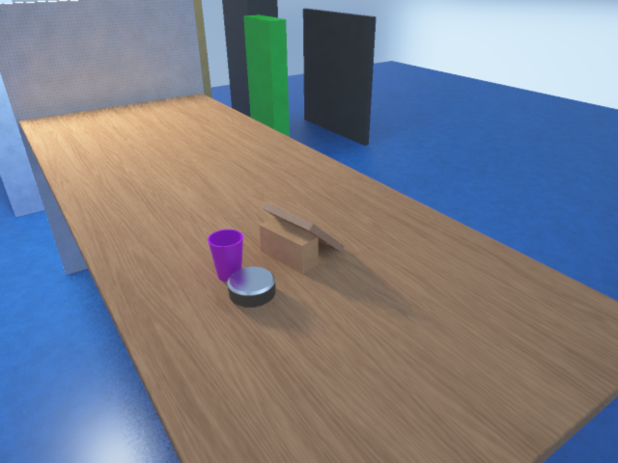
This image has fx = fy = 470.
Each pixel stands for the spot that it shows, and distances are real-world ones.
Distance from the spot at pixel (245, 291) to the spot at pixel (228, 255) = 8.4 cm
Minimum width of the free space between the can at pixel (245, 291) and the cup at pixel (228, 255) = 1.0 cm
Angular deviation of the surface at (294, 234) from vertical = 89°
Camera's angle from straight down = 60°
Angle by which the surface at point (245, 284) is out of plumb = 90°
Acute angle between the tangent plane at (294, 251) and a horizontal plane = 90°
